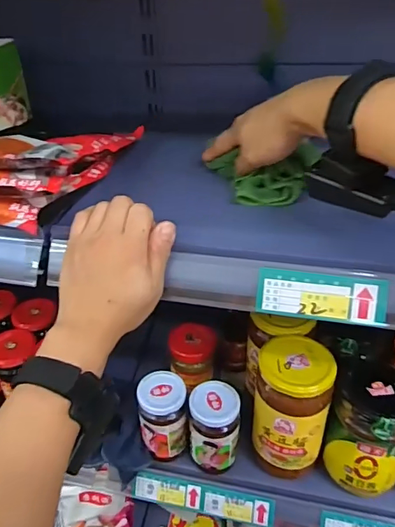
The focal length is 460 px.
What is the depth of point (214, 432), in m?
0.544
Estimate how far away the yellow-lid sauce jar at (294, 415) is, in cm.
55.6
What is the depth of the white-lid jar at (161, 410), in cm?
58.6
